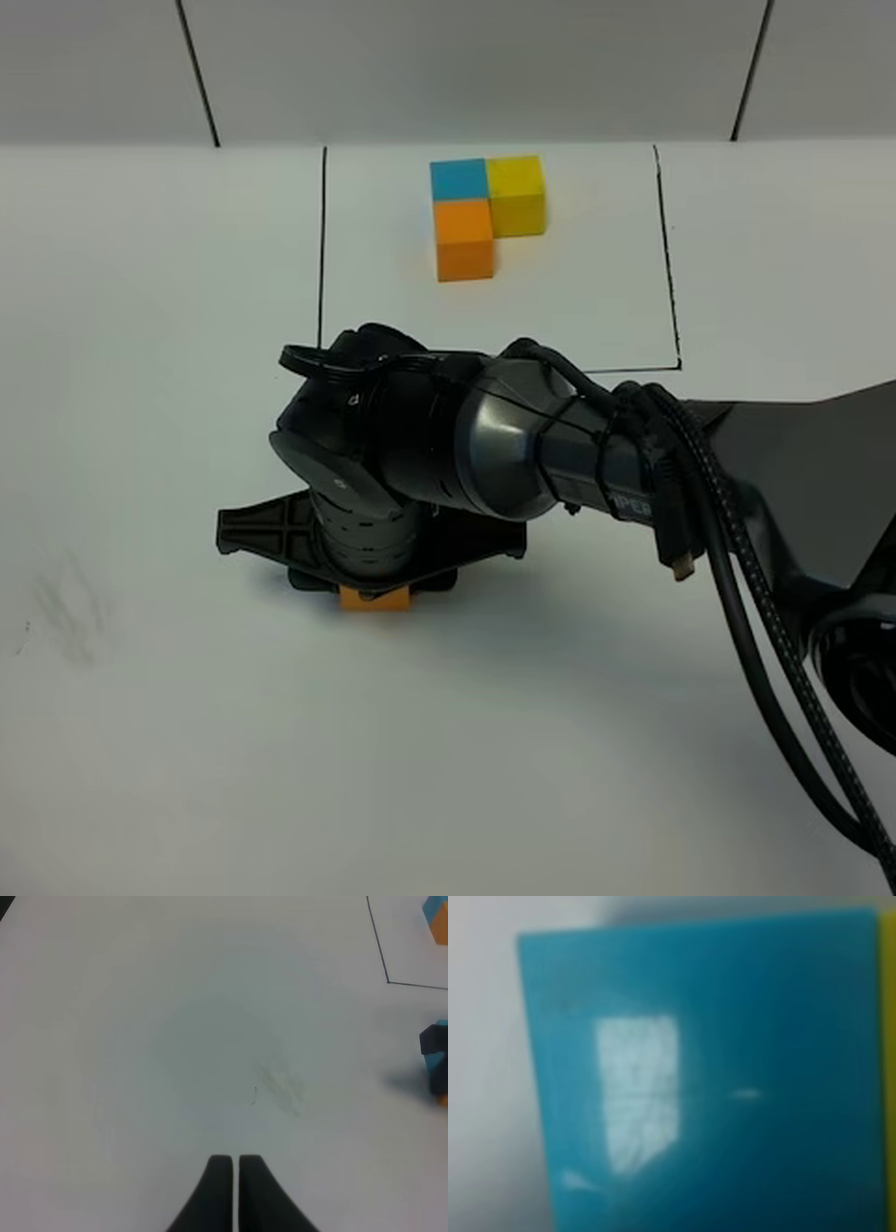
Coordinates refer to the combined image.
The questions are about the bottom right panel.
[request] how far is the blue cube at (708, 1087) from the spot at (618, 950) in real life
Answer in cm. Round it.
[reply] about 2 centimeters
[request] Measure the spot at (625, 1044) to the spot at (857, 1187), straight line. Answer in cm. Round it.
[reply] about 3 centimeters
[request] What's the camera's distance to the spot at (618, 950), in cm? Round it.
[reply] about 8 centimeters
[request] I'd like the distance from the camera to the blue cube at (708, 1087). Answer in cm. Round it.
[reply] about 8 centimeters
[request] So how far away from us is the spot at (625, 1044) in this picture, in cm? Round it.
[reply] about 9 centimeters
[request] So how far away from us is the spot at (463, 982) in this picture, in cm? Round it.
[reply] about 13 centimeters
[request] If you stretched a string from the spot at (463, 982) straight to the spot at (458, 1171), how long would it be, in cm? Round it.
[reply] about 4 centimeters
